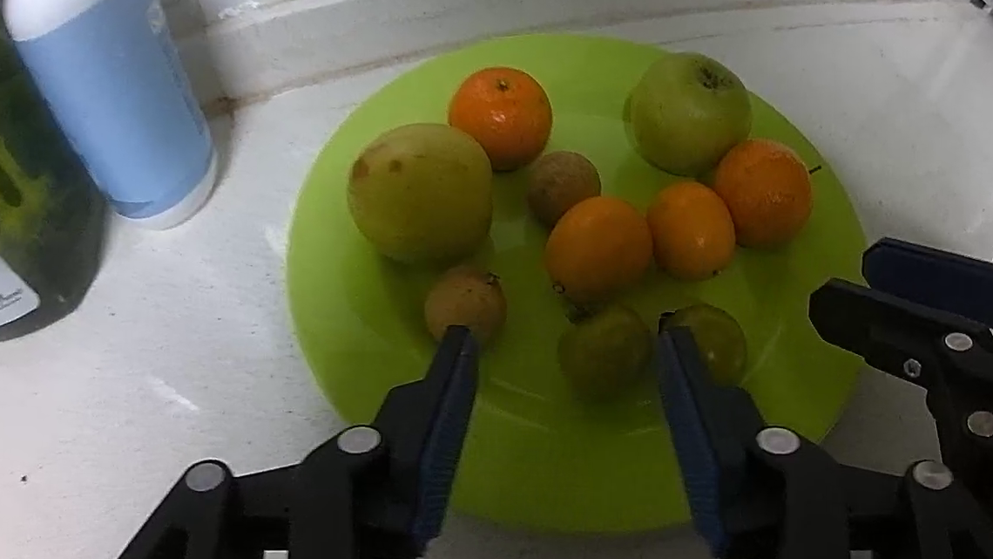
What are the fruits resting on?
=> The fruits are resting on a round green plate.
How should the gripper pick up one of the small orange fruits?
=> Grip it gently around its sides.
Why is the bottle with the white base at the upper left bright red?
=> That bottle is light blue, not red.
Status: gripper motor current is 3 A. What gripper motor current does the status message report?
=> 3 A
need width of the object at column 420, row 192
=> 4.7 cm
Seen from the camera, which is farther off, the object at column 420, row 192 or the green apple at column 690, row 112?
=> The green apple
